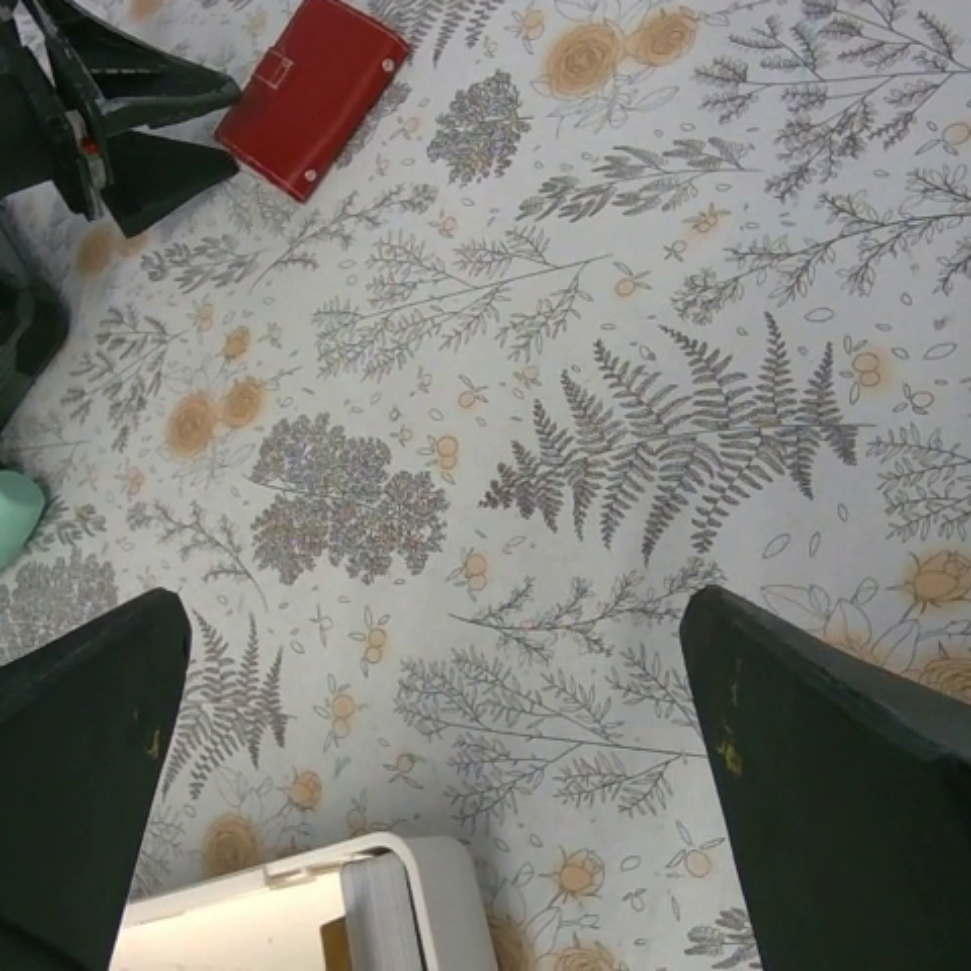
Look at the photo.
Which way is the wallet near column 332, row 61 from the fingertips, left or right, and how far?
My estimate is 5.9 centimeters to the left.

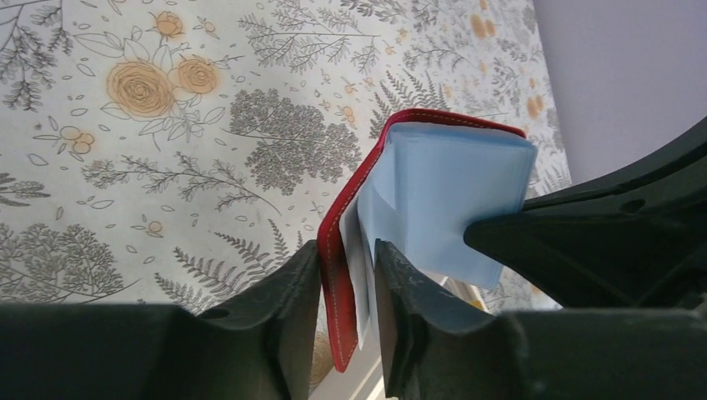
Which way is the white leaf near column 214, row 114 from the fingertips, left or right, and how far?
My estimate is 10.3 centimeters to the left.

